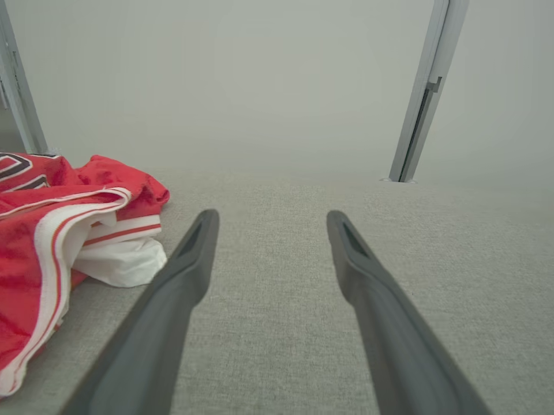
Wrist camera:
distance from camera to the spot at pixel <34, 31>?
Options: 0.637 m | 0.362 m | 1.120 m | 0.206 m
0.637 m
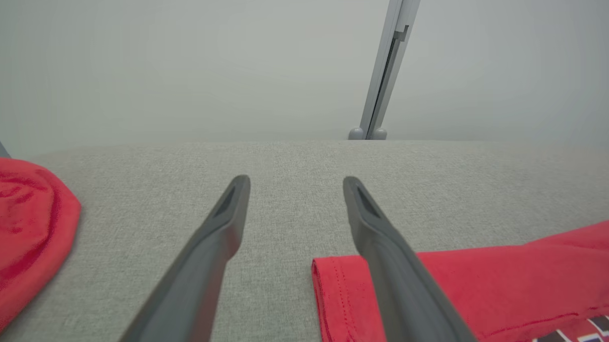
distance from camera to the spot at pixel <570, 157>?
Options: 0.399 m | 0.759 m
0.399 m
